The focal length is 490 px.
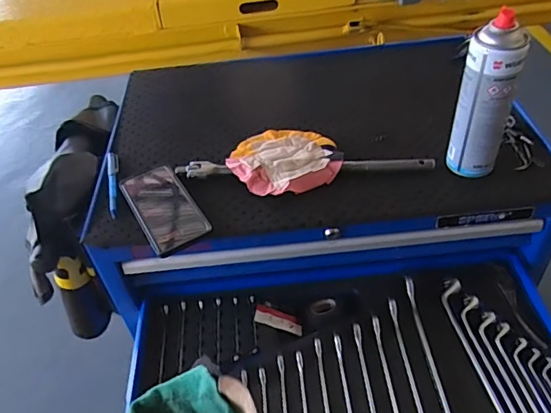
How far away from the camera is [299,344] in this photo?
2.213ft

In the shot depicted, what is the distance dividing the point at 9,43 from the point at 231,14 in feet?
1.58

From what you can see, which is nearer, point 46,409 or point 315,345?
point 315,345

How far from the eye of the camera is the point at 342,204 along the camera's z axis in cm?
64.8

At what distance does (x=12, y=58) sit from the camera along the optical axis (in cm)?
106.9

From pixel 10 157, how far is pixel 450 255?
2259 millimetres

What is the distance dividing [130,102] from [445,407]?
2.209 ft

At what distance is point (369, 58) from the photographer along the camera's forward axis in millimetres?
747

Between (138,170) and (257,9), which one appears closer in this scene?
(138,170)

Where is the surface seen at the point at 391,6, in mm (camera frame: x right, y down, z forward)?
(238, -409, 1006)

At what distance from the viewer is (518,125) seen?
70.9 cm

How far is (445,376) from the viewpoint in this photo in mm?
632

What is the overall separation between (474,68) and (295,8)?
1.833 ft

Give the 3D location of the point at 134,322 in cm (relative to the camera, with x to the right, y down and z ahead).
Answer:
(-21.3, 17.6, 74.3)

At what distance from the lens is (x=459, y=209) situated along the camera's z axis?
0.65 m

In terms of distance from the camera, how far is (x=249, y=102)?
0.81 metres

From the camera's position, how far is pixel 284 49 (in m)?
1.08

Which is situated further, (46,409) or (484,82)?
(46,409)

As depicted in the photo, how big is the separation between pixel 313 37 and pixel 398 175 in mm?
517

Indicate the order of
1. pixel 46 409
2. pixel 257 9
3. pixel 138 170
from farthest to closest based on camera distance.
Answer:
pixel 46 409 → pixel 257 9 → pixel 138 170

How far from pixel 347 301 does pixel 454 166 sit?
0.24 meters

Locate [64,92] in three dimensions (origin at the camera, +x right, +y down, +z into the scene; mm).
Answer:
(-1067, -578, 2490)

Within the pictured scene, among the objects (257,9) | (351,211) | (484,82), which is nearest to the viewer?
(484,82)
